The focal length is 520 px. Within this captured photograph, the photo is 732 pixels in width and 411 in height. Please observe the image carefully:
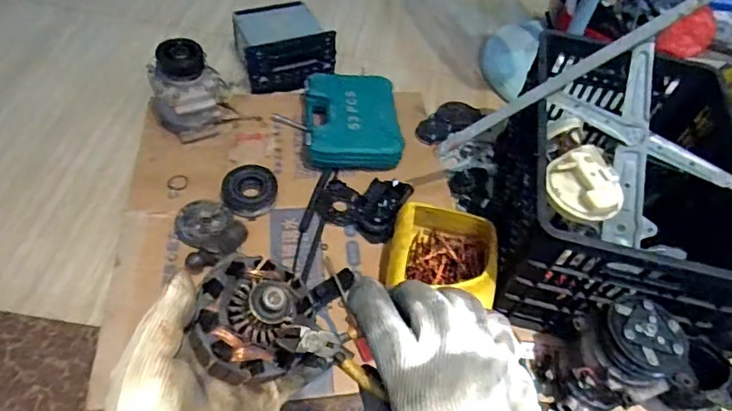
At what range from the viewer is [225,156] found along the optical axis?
1.094 m

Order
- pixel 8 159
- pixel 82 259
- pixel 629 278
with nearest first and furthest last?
pixel 629 278 → pixel 82 259 → pixel 8 159

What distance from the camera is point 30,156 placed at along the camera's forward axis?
1.076 m

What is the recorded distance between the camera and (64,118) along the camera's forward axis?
45.37 inches

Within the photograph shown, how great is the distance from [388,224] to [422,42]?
69.7 cm

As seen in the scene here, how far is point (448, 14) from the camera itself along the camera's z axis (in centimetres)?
152.7

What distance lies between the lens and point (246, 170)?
1004 millimetres

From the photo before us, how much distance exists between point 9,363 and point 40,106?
0.631m

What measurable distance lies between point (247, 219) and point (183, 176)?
18.6 cm

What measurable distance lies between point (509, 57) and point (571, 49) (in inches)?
14.93

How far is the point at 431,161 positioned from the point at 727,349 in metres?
0.627

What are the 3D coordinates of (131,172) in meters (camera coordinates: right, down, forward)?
(-0.486, -0.068, 1.071)

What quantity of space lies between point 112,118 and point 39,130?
153 millimetres

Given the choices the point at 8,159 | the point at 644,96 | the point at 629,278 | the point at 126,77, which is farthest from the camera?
the point at 126,77

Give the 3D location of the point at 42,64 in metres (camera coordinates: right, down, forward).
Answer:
(-0.802, -0.348, 1.277)

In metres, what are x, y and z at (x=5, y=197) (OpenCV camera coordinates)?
(-0.699, -0.016, 0.999)

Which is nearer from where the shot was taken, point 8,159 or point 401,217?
point 401,217

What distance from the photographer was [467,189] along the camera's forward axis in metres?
1.095

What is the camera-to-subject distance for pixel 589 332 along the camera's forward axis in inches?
30.62

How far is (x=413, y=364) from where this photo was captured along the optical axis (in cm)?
29.2

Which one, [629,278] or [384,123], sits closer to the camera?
[629,278]

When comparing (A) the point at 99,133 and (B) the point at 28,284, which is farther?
(A) the point at 99,133

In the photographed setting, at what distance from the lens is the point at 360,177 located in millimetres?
1072
